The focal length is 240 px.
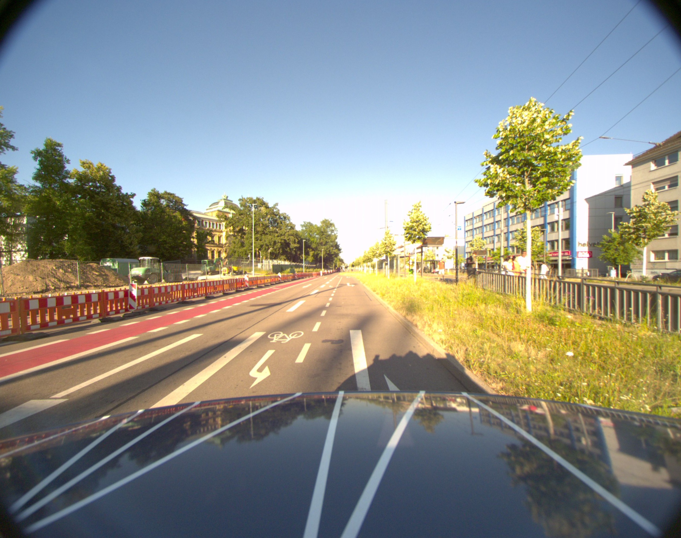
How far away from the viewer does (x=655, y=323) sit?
437cm

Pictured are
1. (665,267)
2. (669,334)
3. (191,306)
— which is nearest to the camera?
(669,334)

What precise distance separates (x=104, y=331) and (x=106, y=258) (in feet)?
116

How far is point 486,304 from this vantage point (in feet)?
26.2

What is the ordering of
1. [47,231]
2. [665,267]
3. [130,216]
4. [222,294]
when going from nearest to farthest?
[222,294] < [665,267] < [47,231] < [130,216]

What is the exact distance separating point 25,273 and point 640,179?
60053mm

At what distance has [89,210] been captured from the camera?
32.2m

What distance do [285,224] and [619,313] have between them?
7071cm

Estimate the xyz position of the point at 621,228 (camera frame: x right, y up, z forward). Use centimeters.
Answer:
(1878, 290, 1607)

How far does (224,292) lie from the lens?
56.6 feet

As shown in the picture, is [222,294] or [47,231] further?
[47,231]

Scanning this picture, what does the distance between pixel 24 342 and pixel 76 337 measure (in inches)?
35.5

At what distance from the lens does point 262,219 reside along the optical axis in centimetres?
6755

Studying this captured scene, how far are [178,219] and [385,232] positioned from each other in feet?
132

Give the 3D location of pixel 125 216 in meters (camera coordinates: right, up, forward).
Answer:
(-34.04, 8.72, 37.66)

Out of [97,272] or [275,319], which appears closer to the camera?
[275,319]

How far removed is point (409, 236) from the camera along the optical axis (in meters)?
15.7

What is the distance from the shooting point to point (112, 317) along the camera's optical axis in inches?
347

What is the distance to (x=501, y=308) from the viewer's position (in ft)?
24.2

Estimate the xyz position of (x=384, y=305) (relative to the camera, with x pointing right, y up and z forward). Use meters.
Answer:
(1.74, -1.37, 9.66)

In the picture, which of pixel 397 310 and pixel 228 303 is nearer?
pixel 397 310

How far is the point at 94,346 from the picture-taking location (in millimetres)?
5863

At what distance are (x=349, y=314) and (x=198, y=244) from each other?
7772 centimetres
